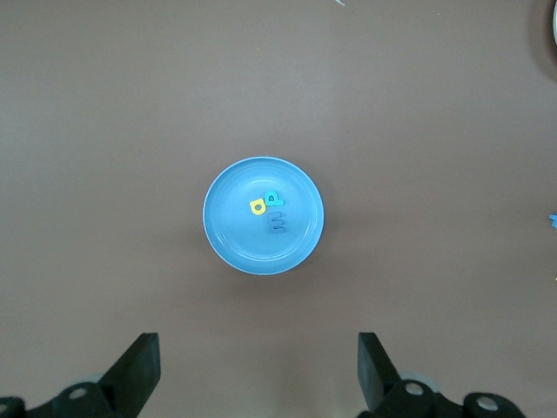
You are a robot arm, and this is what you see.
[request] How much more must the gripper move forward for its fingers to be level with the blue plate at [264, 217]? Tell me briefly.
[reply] 0.406 m in the pointing direction.
